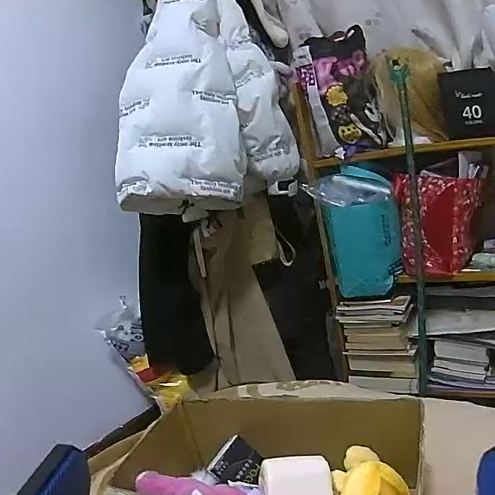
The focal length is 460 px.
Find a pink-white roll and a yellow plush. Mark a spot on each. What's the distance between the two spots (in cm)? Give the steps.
Pink-white roll: at (300, 484), depth ~ 33.3 cm
Yellow plush: at (371, 481), depth ~ 34.5 cm
Gap in the image plane ~ 5.7 cm
Depth gap = 34.5 - 33.3 = 1.2 cm
Straight-line distance = sqrt(gap in the image plane**2 + depth gap**2) = sqrt(5.7**2 + 1.2**2) = 5.8 cm
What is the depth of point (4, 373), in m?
1.11
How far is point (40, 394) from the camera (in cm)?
119.1
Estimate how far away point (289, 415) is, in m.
0.43
